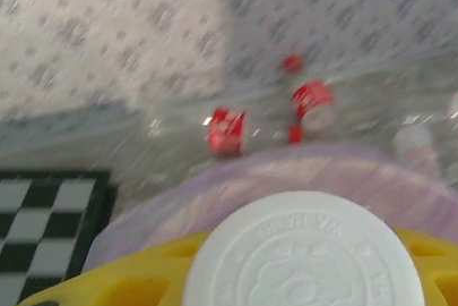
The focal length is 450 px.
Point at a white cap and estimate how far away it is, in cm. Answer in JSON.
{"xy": [302, 277], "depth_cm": 6.2}
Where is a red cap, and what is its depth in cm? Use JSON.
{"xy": [292, 64], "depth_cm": 75.1}
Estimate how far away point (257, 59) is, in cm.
73.7
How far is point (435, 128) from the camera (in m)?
0.711
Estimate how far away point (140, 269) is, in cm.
7.2
